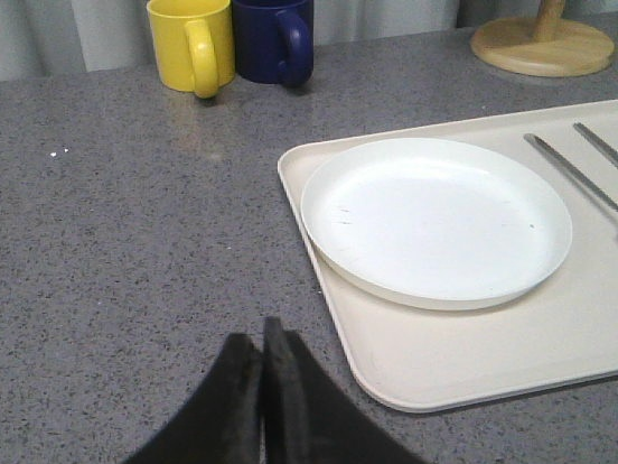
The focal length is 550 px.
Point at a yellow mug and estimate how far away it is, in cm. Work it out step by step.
Pixel: (194, 44)
Edges: (154, 50), (232, 46)
Size in the image = √((232 - 154)² + (50 - 46)²) = 78 px
Actual size ≈ 8.3 cm
Depth = focal length × actual size / size in the image = 550 × 8.3 / 78 = 58.5 cm
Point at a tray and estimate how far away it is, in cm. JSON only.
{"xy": [422, 361], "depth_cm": 31.8}
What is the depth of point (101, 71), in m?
0.649
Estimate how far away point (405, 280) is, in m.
0.363
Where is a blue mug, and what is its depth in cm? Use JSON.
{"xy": [271, 28], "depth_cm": 55.7}
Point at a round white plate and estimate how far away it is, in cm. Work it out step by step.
Pixel: (432, 223)
Edges: (301, 197), (568, 250)
Size in the image = √((568 - 301)² + (250 - 197)²) = 272 px
Actual size ≈ 18.3 cm
Depth = focal length × actual size / size in the image = 550 × 18.3 / 272 = 37.0 cm
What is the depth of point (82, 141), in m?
0.528
